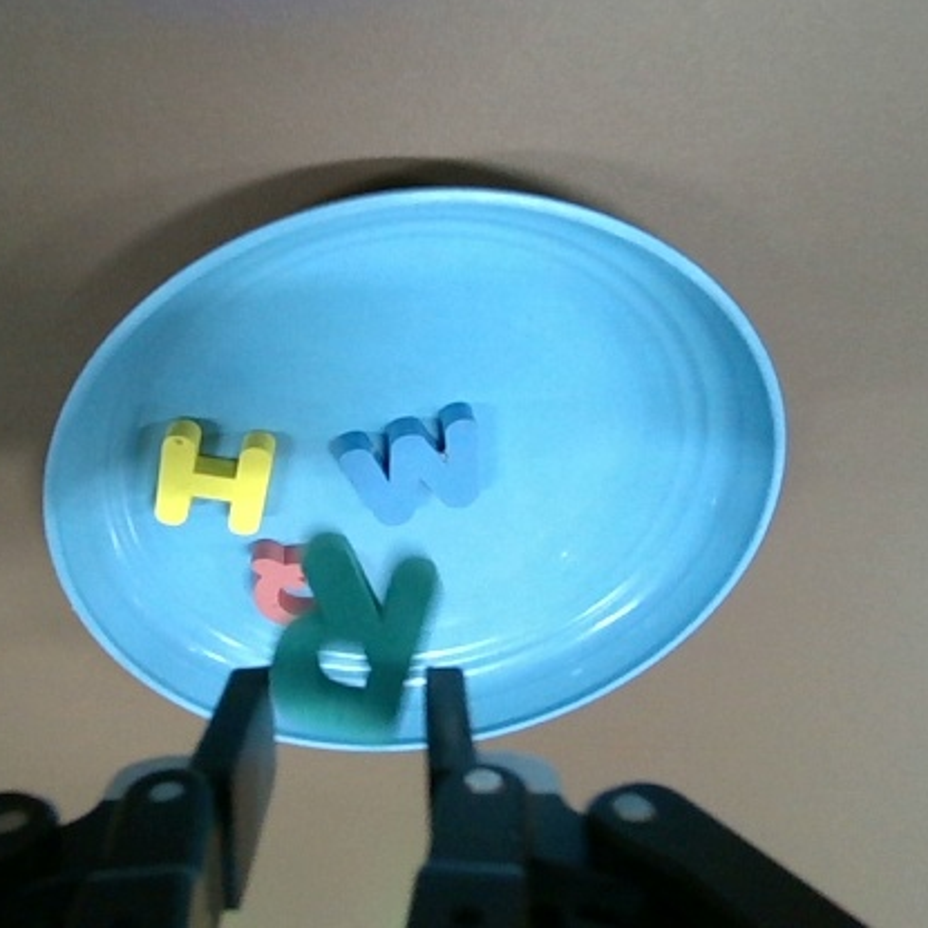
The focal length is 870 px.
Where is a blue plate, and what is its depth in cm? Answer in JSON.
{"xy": [616, 381], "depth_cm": 23.2}
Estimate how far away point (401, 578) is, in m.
0.26
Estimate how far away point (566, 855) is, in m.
0.11
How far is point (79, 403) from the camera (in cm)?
19.9
